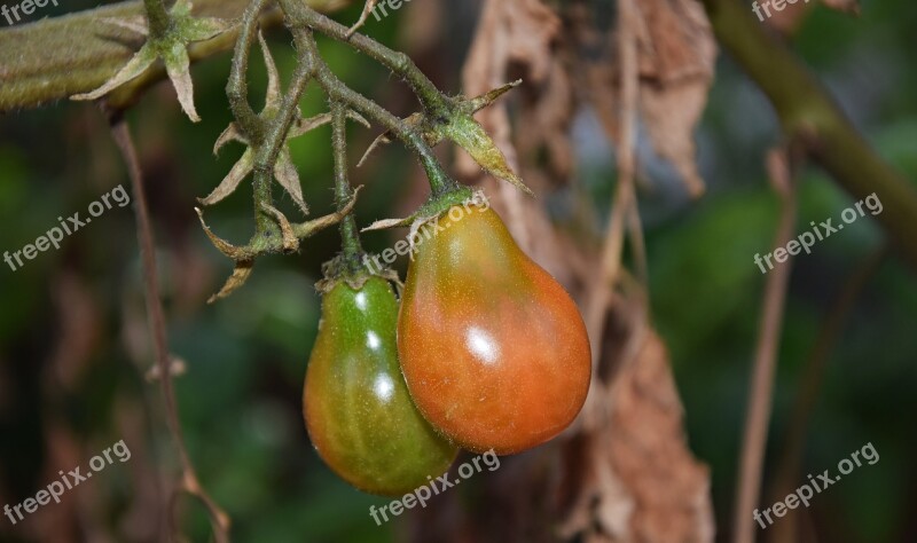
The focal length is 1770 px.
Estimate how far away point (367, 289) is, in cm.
33.0
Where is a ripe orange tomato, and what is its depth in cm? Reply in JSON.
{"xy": [490, 338], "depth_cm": 30.3}
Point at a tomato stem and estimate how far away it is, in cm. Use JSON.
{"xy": [345, 189], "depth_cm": 30.5}
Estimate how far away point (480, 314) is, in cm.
30.5
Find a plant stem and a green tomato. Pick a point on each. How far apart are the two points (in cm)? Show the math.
Plant stem: at (275, 144), depth ≈ 29.9 cm
Green tomato: at (367, 395), depth ≈ 32.7 cm
Difference in the image plane ≈ 4.6 cm
Depth difference = 32.7 - 29.9 = 2.8 cm
Distance = sqrt(difference in the image plane^2 + depth difference^2) = sqrt(4.6^2 + 2.8^2) = 5.4 cm
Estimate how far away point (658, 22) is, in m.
0.425
